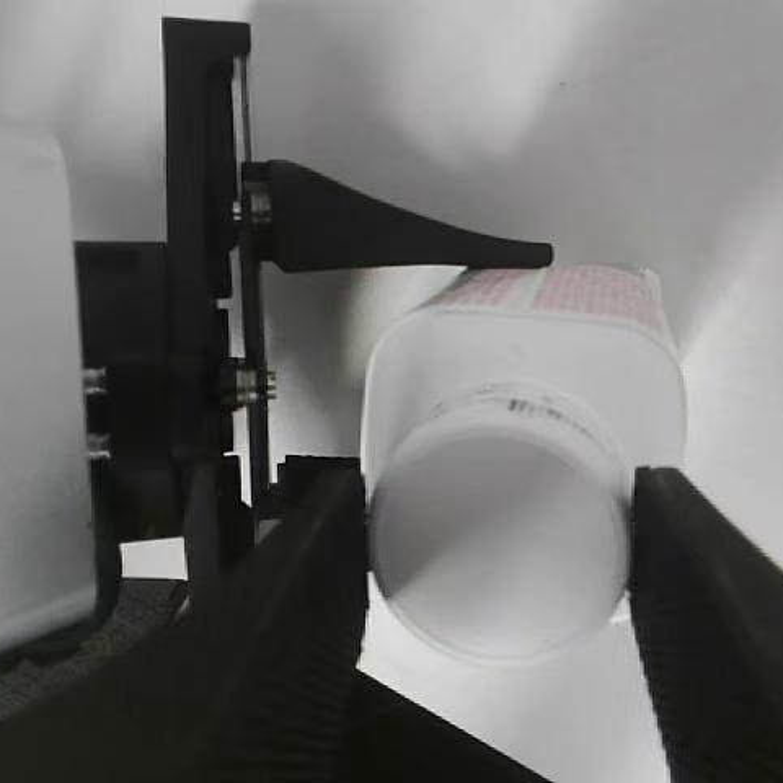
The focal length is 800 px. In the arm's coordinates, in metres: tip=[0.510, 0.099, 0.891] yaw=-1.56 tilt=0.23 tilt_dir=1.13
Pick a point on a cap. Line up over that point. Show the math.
Cap: at (498, 548)
Where the gripper would land: (503, 529)
Error right in the image ≈ 0.001 m
Error up in the image ≈ 0.001 m
Image right, in the arm's axes = (cos(yaw), sin(yaw)) = (cos(-1.56), sin(-1.56)) = (0.011, -1.000)
Image up, in the arm's axes = (-sin(yaw), cos(yaw)) = (1.000, 0.011)
Move = error right × image right + error up × image up = 0.001 × (0.011, -1.000) + 0.001 × (1.000, 0.011) = (0.001, -0.001) m
New position = tip + move = (0.510, 0.099) + (0.001, -0.001) = (0.511, 0.098) m
Distance to move = √(0.001² + (-0.001)²) = 0.001 m
Lined up before moving (within 0.02 m)? 0.001 < 0.02, so yes
